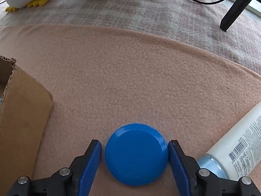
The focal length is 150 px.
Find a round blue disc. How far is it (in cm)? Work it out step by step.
Pixel: (136, 154)
Opposite edges: (104, 160), (167, 149)
Apparent size = sqrt((167 - 104)^2 + (160 - 149)^2) = 64 px
True size ≈ 4.8 cm
Depth = focal length * true size / apparent size = 150 * 4.8 / 64 = 11.2 cm
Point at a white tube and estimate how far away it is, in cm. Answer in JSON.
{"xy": [247, 142], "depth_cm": 9.4}
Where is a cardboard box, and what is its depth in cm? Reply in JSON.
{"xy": [19, 120], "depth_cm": 8.4}
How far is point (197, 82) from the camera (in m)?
0.139
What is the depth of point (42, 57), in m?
0.152
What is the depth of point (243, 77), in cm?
14.1
